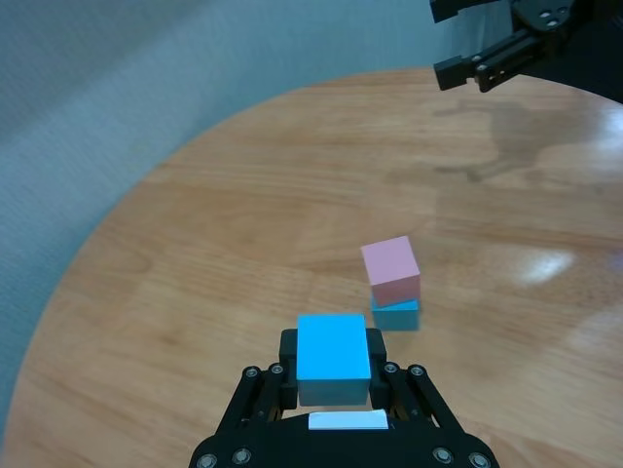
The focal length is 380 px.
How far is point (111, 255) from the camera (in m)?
0.40
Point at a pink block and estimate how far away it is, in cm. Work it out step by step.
Location: (390, 262)
Edges: (385, 241), (400, 302)
Size in pixels = √((400 − 385)² + (302 − 241)²) = 63 px
Actual size ≈ 4.0 cm
Depth = focal length × actual size ÷ size in pixels = 380 × 4.0 ÷ 63 = 24.1 cm
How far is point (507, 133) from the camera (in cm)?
35.9
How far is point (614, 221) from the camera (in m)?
0.28
